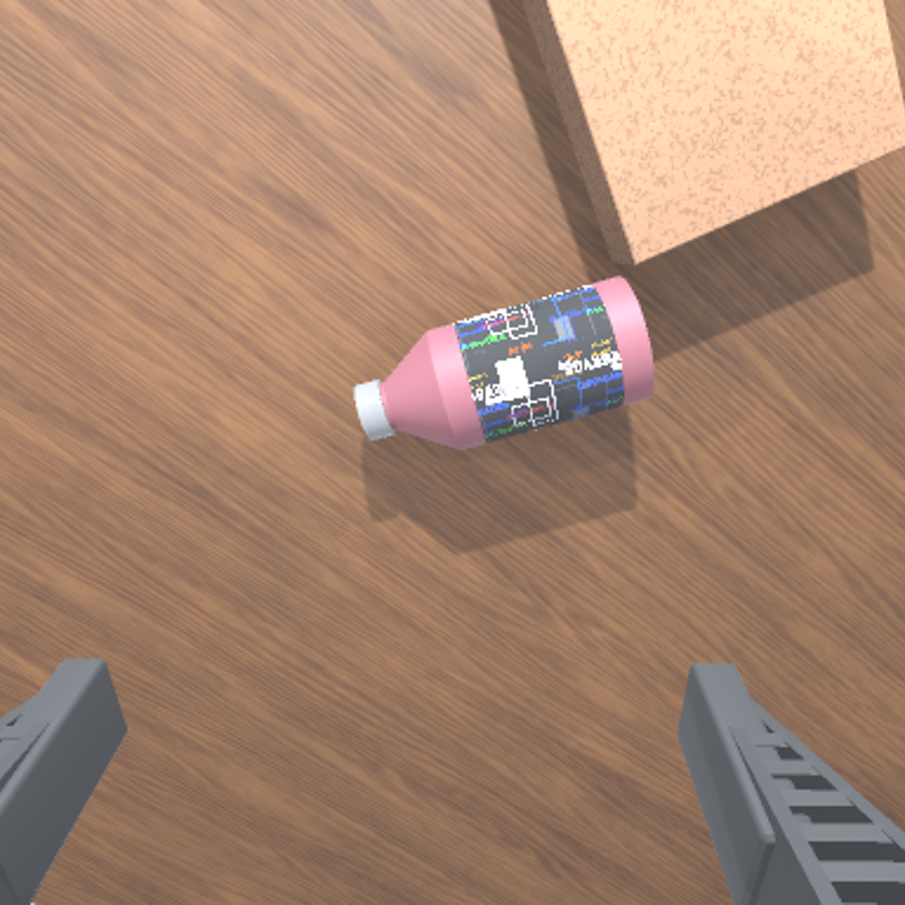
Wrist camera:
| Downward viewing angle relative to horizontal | 72 deg |
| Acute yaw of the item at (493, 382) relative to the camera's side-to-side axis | 16 deg |
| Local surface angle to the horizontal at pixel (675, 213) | 0 deg |
